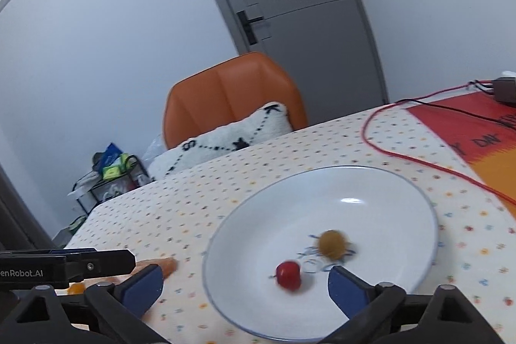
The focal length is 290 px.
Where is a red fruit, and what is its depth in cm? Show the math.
Position in the image: (288, 272)
Edges: (276, 277), (300, 275)
Size in the image = √((300 - 276)² + (277 - 275)²) = 24 px
Real size ≈ 2.0 cm
Depth = focal length × real size / size in the image = 290 × 2.0 / 24 = 24.2 cm
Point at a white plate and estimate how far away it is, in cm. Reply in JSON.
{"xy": [388, 219], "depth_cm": 24.7}
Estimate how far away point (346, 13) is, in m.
1.48
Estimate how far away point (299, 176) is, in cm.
32.5
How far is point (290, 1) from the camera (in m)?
1.48
